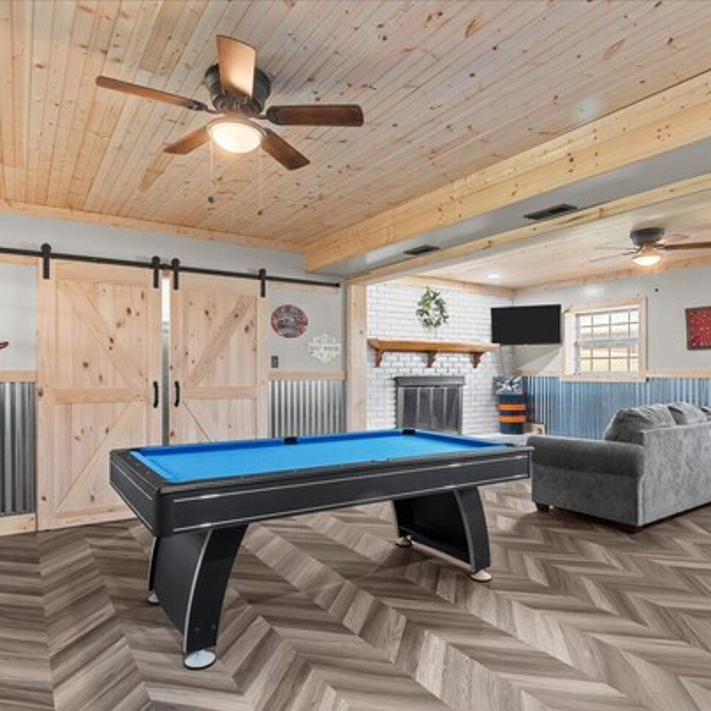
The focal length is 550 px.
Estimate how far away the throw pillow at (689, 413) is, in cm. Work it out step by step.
Opposite edges: (672, 415), (704, 412)
True size: about 29.4 cm
Apparent size = sqrt((704 - 672)^2 + (415 - 412)^2) = 32 px
Depth = focal length * true size / apparent size = 550 * 29.4 / 32 = 505.3 cm
